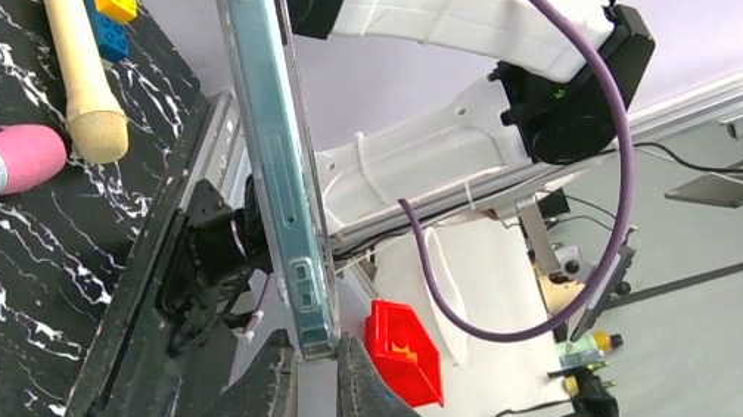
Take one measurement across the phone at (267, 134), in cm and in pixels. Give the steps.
True span ≈ 1.2 cm
Edges: (246, 139), (306, 127)
Span in pixels = √((306 - 246)² + (139 - 127)²) = 61 px
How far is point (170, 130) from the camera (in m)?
0.640
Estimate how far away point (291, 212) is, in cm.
11.8
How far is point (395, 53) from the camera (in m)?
0.743
